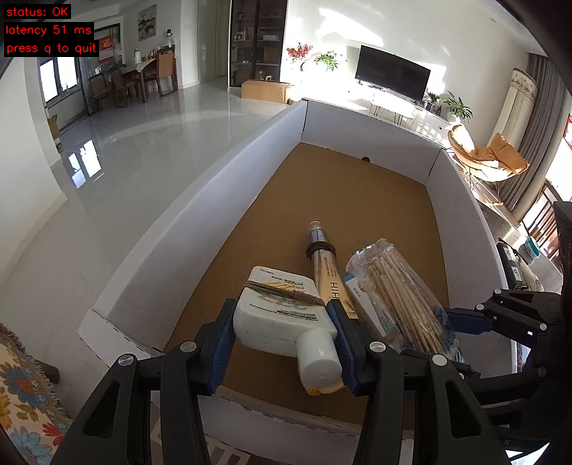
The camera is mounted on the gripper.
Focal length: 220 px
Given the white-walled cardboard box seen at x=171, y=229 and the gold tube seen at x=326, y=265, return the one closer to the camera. That's the white-walled cardboard box.
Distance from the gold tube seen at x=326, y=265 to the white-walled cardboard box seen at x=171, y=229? roughly 12.7cm
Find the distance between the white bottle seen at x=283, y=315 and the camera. It's about 9.4cm away.
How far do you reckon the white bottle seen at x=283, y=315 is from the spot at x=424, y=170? Estimated: 41.9cm.
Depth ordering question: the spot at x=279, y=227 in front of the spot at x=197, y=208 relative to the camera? no
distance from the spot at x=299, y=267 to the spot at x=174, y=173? 146.9cm or so.
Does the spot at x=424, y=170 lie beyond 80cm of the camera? no
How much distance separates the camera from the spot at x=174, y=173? 136.4cm or so.
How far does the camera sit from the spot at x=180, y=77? Close to 269.6cm.
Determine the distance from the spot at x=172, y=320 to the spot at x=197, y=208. They're about 10.0cm apart.
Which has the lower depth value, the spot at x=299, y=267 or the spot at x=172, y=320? The spot at x=172, y=320 sits closer.
